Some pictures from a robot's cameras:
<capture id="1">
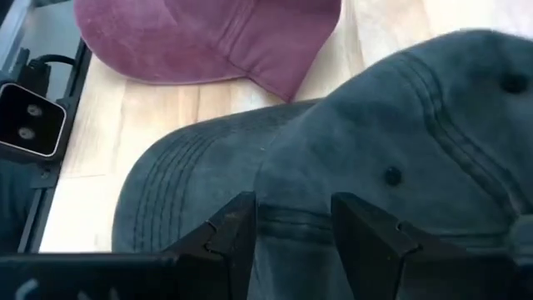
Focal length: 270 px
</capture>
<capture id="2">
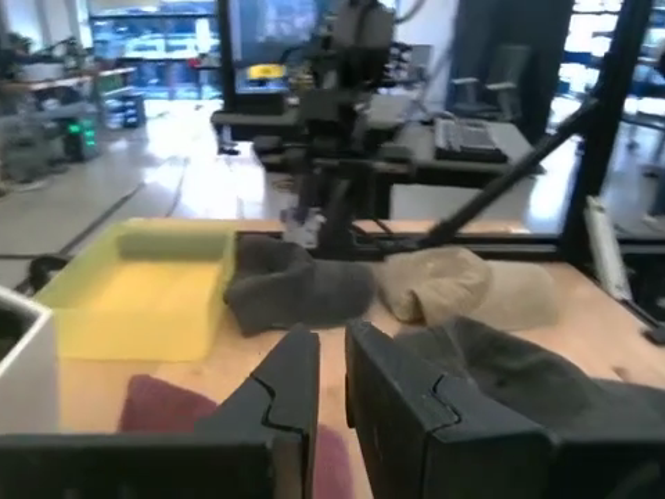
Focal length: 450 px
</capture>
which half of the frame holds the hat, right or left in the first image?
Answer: left
